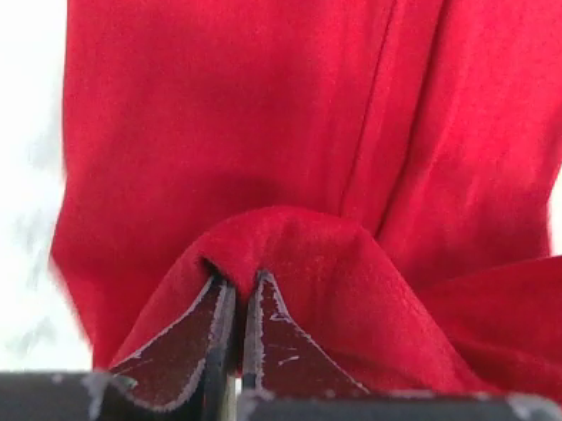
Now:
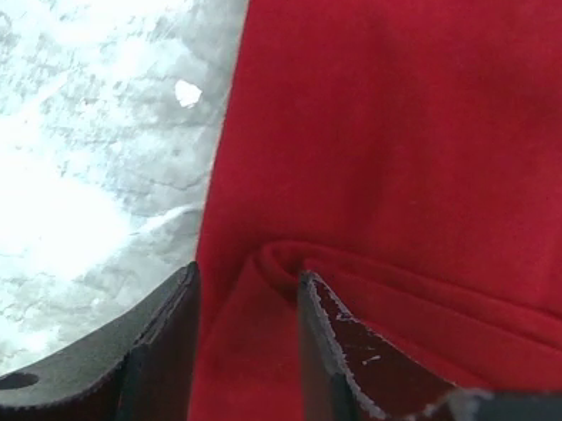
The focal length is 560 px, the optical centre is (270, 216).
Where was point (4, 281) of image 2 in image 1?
out of view
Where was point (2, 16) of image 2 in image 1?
out of view
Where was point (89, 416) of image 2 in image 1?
on the gripper
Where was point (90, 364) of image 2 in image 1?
on the gripper
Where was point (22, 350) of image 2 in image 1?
out of view
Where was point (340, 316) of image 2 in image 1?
on the gripper
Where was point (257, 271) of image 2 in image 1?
moved
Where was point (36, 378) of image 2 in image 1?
on the gripper
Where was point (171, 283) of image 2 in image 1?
on the gripper
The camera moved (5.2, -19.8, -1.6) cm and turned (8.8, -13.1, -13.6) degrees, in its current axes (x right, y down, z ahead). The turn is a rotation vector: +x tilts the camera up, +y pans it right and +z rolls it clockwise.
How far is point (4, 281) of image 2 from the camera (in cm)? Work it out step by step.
In image 1: out of view, so can't triangulate
Depth by eye ≈ 16.9 cm
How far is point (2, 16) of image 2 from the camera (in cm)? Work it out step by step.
In image 1: out of view, so can't triangulate
Depth by eye ≈ 14.8 cm
